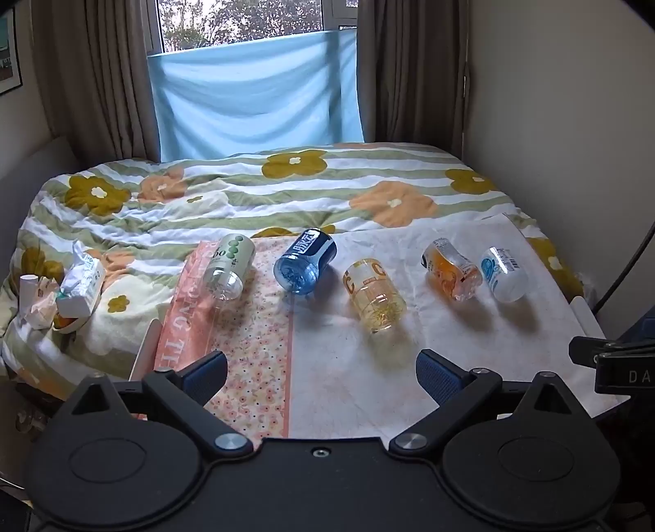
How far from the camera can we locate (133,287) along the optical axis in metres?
0.720

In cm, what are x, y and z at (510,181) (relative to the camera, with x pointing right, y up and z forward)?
(80.5, 43.8, 107.1)

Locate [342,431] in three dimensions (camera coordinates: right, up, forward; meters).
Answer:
(0.022, -0.155, 0.295)

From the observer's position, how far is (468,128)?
1281 millimetres

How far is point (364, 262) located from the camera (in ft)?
1.289

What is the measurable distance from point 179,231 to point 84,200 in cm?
49.6

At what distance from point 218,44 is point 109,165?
82.7cm

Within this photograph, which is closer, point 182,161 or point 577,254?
point 577,254

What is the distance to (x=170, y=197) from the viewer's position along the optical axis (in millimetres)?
1084

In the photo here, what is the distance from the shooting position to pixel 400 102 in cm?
129.9

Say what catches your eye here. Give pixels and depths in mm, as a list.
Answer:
- green-dotted cup (229, 266): 404 mm
- white-and-blue cup (504, 274): 376 mm
- board (348, 381): 338 mm
- floral quilt (287, 192): 1014 mm
- blue cup (305, 262): 404 mm
- orange cup (451, 269): 390 mm

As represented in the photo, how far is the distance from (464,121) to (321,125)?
0.770m

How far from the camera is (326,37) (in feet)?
3.817

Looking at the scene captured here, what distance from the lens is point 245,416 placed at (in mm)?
311

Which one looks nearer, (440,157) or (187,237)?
(187,237)

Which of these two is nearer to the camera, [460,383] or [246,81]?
[460,383]

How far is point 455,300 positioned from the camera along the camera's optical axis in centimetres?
41.1

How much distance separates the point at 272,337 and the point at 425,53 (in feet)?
4.948
